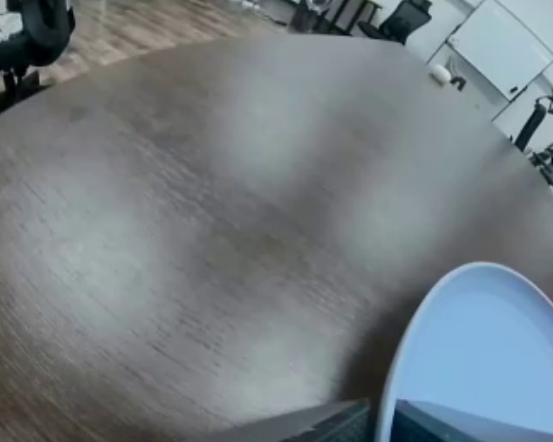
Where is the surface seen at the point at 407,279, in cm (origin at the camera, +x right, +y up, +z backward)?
(8.2, -3.6, -14.7)

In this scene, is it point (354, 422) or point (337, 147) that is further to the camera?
point (337, 147)

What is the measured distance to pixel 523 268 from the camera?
0.659 ft

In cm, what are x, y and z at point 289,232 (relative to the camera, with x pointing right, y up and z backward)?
(0.7, -0.6, -14.6)

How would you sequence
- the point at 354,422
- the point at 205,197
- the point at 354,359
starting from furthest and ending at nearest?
the point at 205,197 > the point at 354,359 > the point at 354,422

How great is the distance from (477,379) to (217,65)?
32.3cm

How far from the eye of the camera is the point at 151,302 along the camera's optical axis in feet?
0.349

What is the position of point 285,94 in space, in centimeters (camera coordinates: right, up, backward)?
(0.4, 11.7, -24.2)

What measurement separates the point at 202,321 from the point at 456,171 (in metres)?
0.327

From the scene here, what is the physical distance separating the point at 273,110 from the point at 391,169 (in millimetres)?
113

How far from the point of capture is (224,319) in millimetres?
109

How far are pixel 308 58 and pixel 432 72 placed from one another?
0.606 meters

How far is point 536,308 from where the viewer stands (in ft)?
0.406

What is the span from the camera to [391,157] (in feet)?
0.767

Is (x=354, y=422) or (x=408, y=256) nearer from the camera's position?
(x=354, y=422)

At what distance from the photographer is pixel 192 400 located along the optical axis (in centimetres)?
8.6

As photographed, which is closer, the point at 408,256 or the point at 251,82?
the point at 408,256

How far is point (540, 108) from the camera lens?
1093 mm

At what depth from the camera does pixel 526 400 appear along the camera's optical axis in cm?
9.2

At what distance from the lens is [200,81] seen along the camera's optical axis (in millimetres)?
216

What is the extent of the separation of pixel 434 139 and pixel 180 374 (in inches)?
14.99

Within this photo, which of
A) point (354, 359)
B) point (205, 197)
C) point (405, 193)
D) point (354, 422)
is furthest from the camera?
point (405, 193)
